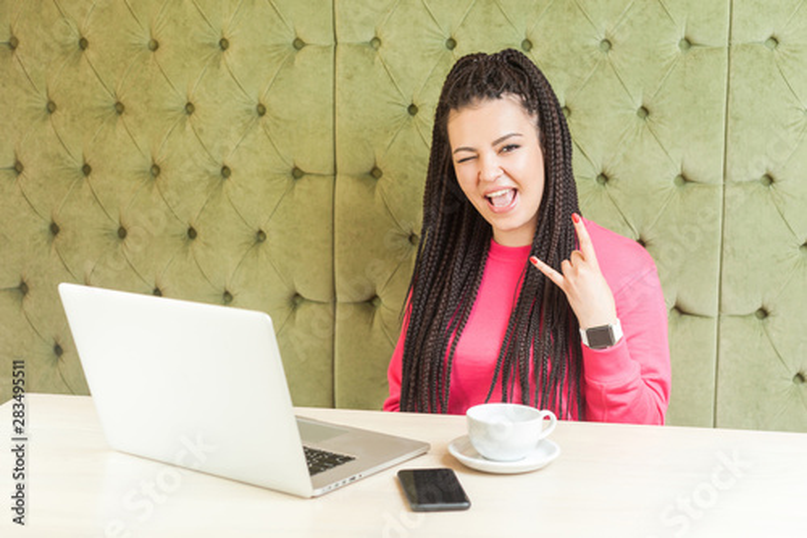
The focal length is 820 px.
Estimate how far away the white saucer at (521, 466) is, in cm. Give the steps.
Edges: (447, 450), (559, 454)
Physical span ~ 12.1 cm
Span in pixels = sqrt((559 - 447)**2 + (454 - 450)**2) = 112 px
Depth = focal length * physical span / span in pixels = 820 * 12.1 / 112 = 88.6 cm
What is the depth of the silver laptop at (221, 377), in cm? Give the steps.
Edges: (78, 356), (428, 445)
Physical span ~ 38.4 cm
Span in pixels = sqrt((428 - 78)**2 + (445 - 356)**2) = 361 px
Depth = focal length * physical span / span in pixels = 820 * 38.4 / 361 = 87.2 cm
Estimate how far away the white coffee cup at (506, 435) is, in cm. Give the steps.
Edges: (467, 425), (556, 425)
Physical span ~ 9.5 cm
Span in pixels = 556 - 467 = 89 px
Depth = focal length * physical span / span in pixels = 820 * 9.5 / 89 = 87.5 cm
